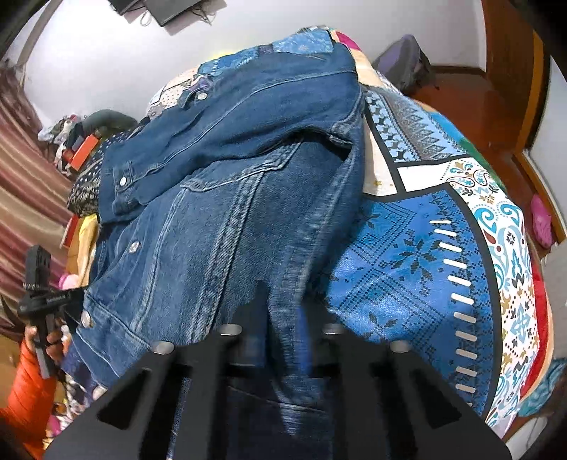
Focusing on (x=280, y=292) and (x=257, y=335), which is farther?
(x=280, y=292)

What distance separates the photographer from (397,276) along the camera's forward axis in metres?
0.10

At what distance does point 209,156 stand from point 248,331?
208 millimetres

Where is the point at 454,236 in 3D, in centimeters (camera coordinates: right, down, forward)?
(10.3, 0.1, 9.6)

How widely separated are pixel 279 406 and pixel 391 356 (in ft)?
0.22

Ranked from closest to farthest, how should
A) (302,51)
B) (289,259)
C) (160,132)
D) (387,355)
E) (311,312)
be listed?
(387,355) < (311,312) < (289,259) < (160,132) < (302,51)

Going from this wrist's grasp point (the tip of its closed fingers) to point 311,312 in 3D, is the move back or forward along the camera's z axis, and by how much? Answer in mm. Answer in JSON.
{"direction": "back", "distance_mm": 39}

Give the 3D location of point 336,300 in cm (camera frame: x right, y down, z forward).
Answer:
(3.1, 3.4, 10.8)

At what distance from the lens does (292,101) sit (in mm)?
189

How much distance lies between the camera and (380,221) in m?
0.13

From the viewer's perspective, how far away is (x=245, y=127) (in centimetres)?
20.6

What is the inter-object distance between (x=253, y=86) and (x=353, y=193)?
0.21 m

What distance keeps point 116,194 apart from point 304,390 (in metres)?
0.41

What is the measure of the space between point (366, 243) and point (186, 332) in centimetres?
12.3

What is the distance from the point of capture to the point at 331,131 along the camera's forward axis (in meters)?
0.16

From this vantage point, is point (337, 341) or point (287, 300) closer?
point (337, 341)

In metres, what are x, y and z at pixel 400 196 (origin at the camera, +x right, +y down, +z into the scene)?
(0.088, -0.027, 0.136)

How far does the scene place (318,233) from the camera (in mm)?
117

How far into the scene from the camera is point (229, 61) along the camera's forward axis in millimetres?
576

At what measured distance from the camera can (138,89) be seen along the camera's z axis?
1.11 metres

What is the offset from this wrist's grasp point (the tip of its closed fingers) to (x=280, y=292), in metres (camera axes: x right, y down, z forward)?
(0.001, -0.007, -0.023)

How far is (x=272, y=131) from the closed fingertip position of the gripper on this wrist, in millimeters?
148

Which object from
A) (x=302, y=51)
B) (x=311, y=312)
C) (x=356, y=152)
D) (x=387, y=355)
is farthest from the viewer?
(x=302, y=51)

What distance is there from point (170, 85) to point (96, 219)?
53.0 centimetres

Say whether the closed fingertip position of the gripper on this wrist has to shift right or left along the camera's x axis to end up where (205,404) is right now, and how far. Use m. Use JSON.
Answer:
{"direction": "left", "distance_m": 0.020}

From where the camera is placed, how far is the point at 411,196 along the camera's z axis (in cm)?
13.1

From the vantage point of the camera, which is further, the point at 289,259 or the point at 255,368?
the point at 289,259
